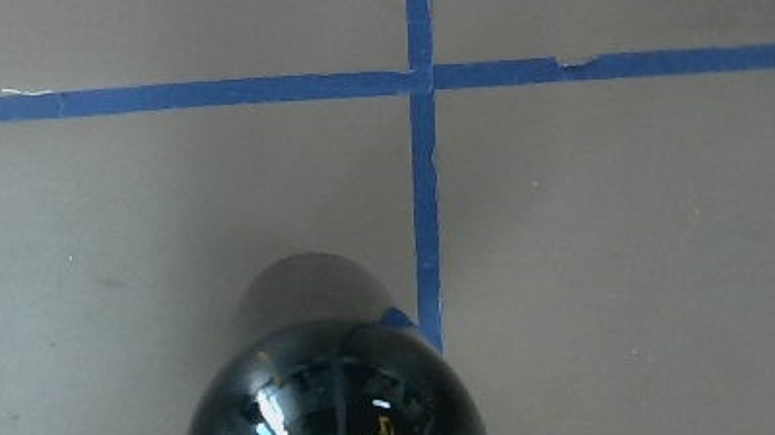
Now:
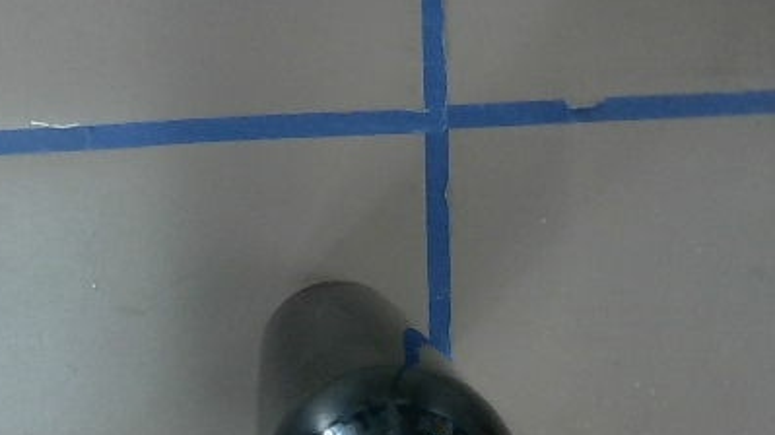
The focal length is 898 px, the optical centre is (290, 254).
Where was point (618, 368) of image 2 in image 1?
[613, 336]
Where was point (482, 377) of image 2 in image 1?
[473, 347]
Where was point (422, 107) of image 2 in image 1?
[407, 68]
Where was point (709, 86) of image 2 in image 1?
[705, 41]
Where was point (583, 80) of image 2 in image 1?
[574, 37]
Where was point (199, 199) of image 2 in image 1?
[177, 166]
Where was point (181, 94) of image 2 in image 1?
[156, 58]
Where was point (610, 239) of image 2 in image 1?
[604, 203]
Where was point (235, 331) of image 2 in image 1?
[217, 302]
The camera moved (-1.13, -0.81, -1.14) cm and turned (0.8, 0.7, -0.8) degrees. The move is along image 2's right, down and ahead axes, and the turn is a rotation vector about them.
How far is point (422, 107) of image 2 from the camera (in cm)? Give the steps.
In image 1: (407, 68)
Lens distortion: small
With the camera's turn undone = (407, 68) rotated by (-0.8, -0.7, 0.8) degrees = (398, 83)
Parallax in x = 398 - 422 = -24 px
Pixels from centre = 398 - 290 = 108 px
Depth = (focal length * move right - pixels from centre * move ahead) / parallax = (898 * (-1.13) - 108 * (-1.14)) / (-24) = (-1014.74 - (-123.12)) / (-24) = -891.62 / (-24) = 37.2 cm
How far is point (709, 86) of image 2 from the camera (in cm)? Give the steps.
In image 1: (705, 41)
Lens distortion: small
With the camera's turn undone = (705, 41) rotated by (-0.8, -0.7, 0.8) degrees = (693, 61)
Parallax in y = 61 - 86 = -25 px
Pixels from centre = 61 - 254 = -193 px
Depth = (focal length * move down - pixels from centre * move ahead) / parallax = (898 * (-0.81) - (-193) * (-1.14)) / (-25) = (-727.38 - 220.02) / (-25) = -947.4 / (-25) = 37.9 cm
